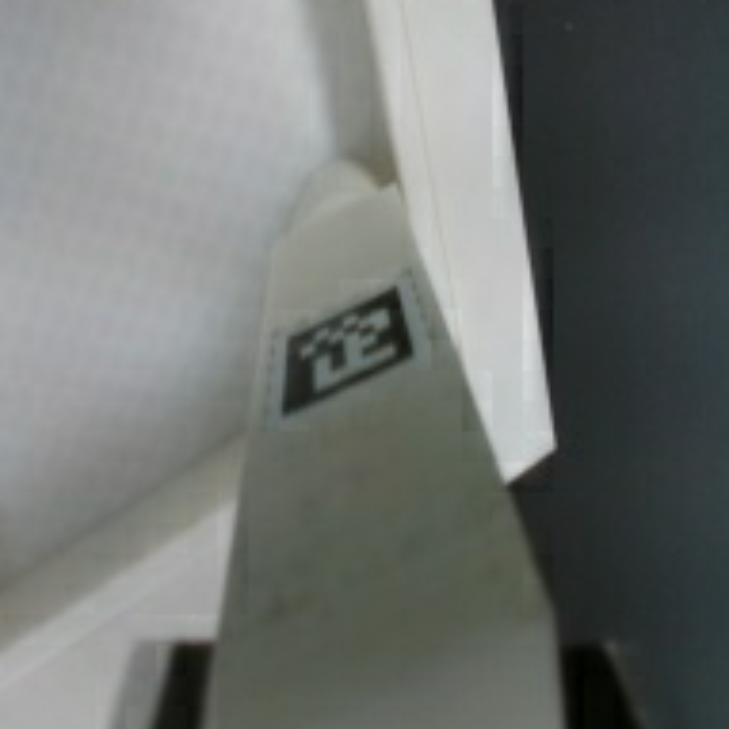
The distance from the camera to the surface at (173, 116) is 0.170m.
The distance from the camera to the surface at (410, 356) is 0.084m.
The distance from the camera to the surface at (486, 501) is 0.067m.
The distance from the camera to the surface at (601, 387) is 0.204m.
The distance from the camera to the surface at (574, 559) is 0.217m.
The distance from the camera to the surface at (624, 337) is 0.202m.
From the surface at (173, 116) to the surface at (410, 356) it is 0.112m.
